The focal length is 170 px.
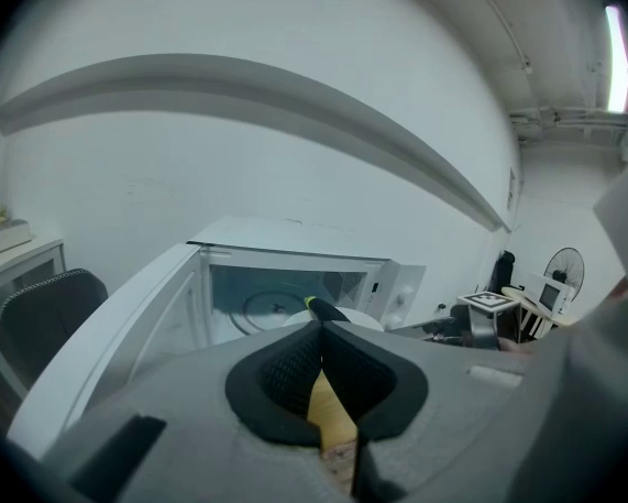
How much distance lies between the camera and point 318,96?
1.540 feet

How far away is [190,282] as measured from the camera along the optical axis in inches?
7.09

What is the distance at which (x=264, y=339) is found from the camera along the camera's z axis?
8.3 cm

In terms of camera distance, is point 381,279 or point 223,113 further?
point 223,113

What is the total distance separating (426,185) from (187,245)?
1162mm

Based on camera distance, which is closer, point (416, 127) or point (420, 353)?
point (420, 353)

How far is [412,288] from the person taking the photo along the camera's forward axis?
0.327 meters

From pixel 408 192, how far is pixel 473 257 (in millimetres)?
1443

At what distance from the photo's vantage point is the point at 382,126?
0.572m

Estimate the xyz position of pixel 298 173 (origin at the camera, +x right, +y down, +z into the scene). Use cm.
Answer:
(-6.3, -31.0, 61.8)

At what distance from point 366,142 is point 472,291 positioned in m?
2.466

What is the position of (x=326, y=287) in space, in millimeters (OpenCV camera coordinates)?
(35, 108, 487)

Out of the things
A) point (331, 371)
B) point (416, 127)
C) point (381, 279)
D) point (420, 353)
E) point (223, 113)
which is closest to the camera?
point (420, 353)

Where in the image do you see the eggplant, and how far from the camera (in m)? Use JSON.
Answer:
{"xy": [323, 310], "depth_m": 0.245}

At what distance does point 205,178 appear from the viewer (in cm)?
51.2

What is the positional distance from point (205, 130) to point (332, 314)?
0.708 meters

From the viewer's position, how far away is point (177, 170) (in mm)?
465

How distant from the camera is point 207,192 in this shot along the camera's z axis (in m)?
0.530
